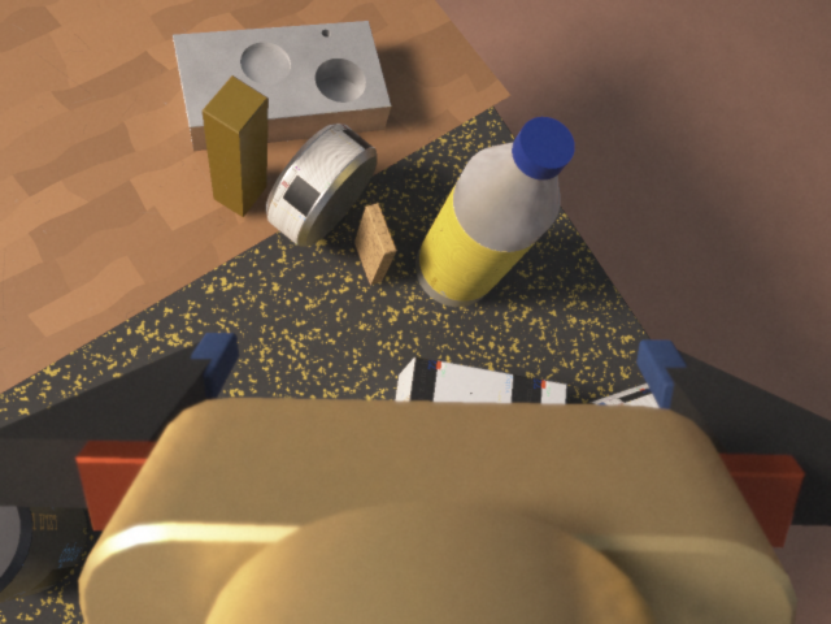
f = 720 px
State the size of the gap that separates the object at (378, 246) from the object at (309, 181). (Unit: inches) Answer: 0.7
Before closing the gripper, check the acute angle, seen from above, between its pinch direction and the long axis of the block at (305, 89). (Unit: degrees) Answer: 16
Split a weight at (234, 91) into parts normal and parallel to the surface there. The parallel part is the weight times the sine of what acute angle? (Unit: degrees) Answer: 0
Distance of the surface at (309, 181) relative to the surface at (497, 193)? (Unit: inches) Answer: 5.0
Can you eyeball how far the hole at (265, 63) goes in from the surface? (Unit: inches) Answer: 0.2
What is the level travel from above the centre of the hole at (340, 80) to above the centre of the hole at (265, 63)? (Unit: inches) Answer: 2.2
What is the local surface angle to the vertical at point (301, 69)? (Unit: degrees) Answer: 90
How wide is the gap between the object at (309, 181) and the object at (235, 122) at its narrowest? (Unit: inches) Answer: 0.8
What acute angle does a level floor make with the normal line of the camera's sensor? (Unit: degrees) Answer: 69
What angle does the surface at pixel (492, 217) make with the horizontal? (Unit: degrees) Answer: 65
